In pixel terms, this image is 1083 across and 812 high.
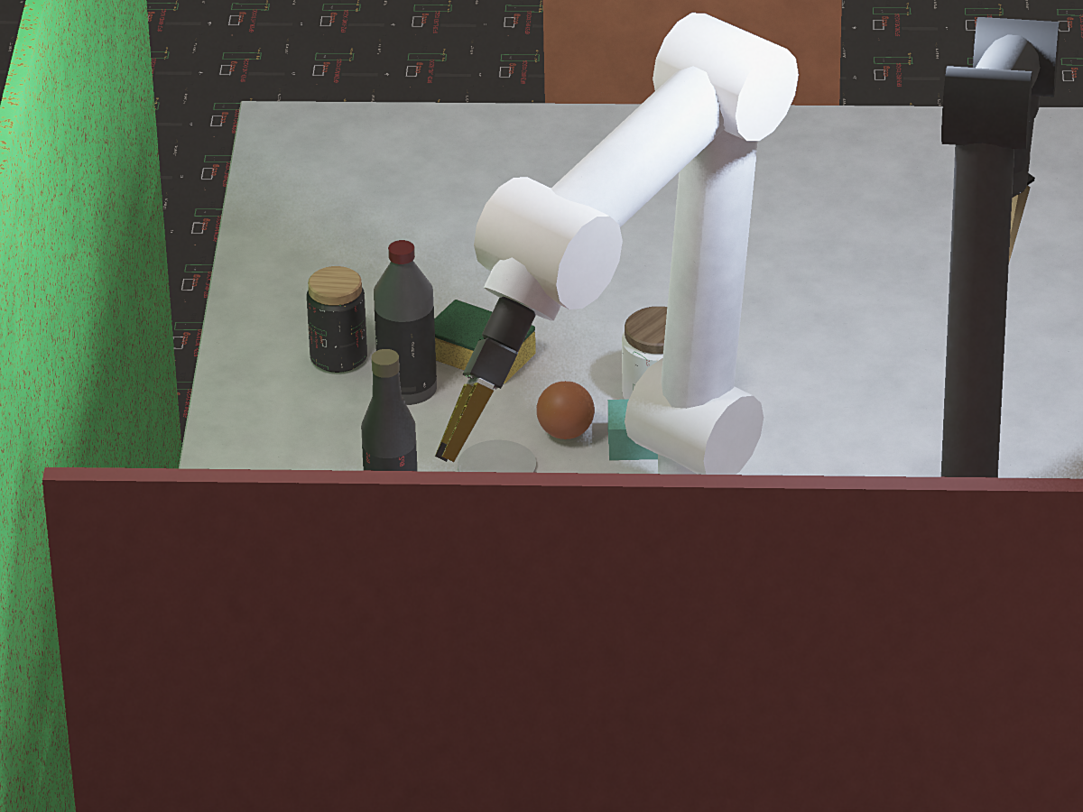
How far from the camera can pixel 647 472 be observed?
5461mm

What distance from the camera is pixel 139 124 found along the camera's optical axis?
235.19 inches

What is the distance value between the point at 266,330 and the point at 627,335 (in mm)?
464

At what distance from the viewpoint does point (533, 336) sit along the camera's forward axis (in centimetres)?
562.7

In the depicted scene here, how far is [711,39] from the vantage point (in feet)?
16.534

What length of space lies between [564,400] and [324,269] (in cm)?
34.2

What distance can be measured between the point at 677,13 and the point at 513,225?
152.8cm

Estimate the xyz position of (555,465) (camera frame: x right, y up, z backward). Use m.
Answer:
(0.016, -0.068, -5.473)

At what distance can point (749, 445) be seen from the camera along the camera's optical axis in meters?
5.293

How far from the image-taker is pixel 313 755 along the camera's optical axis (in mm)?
4699

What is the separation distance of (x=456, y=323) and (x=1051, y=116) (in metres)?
0.882

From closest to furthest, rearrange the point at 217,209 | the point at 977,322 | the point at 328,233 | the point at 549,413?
the point at 977,322 < the point at 549,413 < the point at 328,233 < the point at 217,209

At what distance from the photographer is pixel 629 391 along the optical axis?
18.186 ft

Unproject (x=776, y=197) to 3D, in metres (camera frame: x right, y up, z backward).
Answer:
(0.288, 0.256, -5.902)

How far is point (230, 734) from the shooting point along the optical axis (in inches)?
184.56

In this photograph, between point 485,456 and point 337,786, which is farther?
point 485,456

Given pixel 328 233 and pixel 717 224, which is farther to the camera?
pixel 328 233
